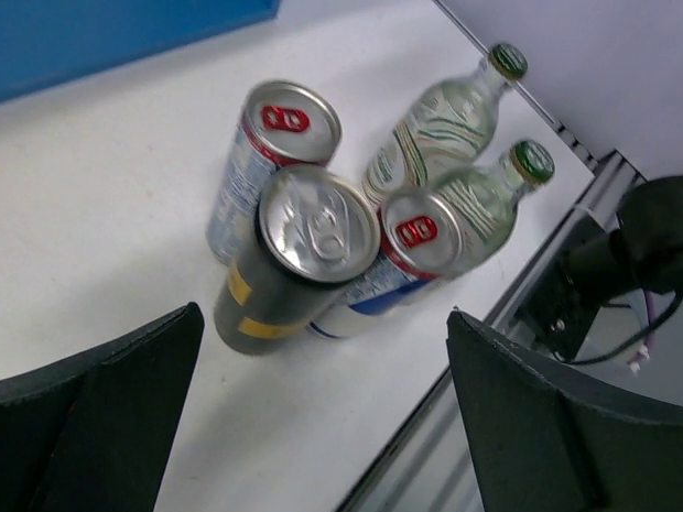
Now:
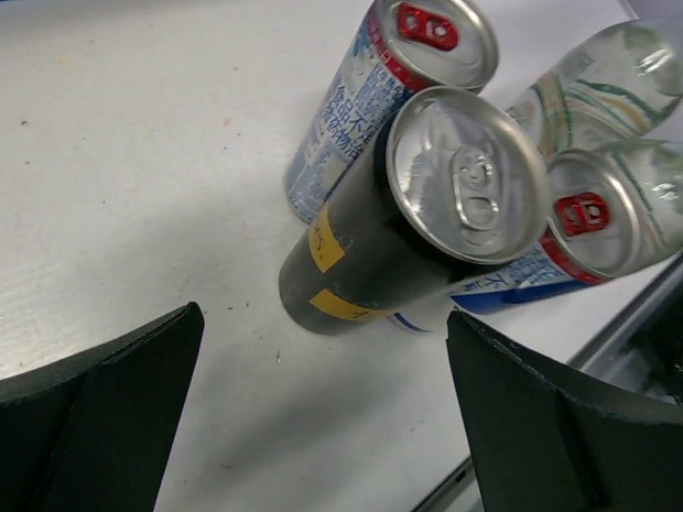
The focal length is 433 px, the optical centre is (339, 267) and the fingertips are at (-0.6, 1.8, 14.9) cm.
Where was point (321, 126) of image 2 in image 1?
[225, 193]
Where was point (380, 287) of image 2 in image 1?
[282, 309]
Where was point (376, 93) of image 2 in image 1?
[257, 169]
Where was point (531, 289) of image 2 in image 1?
[400, 289]
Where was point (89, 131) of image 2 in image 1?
[31, 222]
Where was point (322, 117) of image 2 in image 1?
[224, 186]
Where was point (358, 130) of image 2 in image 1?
[252, 195]
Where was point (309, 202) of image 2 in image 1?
[227, 250]
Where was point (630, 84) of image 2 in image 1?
[459, 122]
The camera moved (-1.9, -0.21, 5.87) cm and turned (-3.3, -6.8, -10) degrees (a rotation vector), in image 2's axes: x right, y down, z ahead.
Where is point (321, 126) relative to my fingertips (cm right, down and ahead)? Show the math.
Match in image 1: (225, 193)
Lens distortion: small
Corrected for the turn = (225, 193) rotated by (3.3, 6.8, 10) degrees = (294, 155)
Shift in y = 155 - 126 = 29 px
Pixels from centre = 155 - 267 = -112 px
Depth = (focal length * move down - pixels from centre * move ahead) / shift = (433 * (-0.21) - (-112) * 5.87) / 29 = (-90.93 - (-657.44)) / 29 = 566.51 / 29 = 19.5 cm
Right of the camera = (x - centre x) * depth / focal length = (321 - 339) * 19.5 / 433 = -0.8 cm
Down from the camera = (y - centre y) * depth / focal length = (126 - 267) * 19.5 / 433 = -6.3 cm
From the fingertips = (right, down, depth) - fingertips = (-0.8, -6.3, 19.5) - (-0.6, 1.8, 14.9) = (-0.2, -8.1, 4.6) cm
Would closing now pinch that exact spot? no
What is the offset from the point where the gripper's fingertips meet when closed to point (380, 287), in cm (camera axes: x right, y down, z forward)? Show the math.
Match in image 1: (282, 309)
Lens distortion: small
Corrected for the turn = (282, 309) rotated by (3.3, 6.8, 10) degrees = (329, 278)
Shift in x = 329 - 380 = -51 px
Pixels from centre = 329 - 339 = -10 px
Depth = (focal length * move right - pixels from centre * move ahead) / shift = (433 * (-1.9) - (-10) * 5.87) / (-51) = (-822.7 - (-58.7)) / (-51) = -764 / (-51) = 15.0 cm
Right of the camera = (x - centre x) * depth / focal length = (380 - 339) * 15.0 / 433 = 1.4 cm
Down from the camera = (y - centre y) * depth / focal length = (287 - 267) * 15.0 / 433 = 0.7 cm
From the fingertips = (right, down, depth) - fingertips = (1.4, 0.7, 15.0) - (-0.6, 1.8, 14.9) = (2.0, -1.1, 0.1) cm
Would closing now pinch that exact spot? maybe
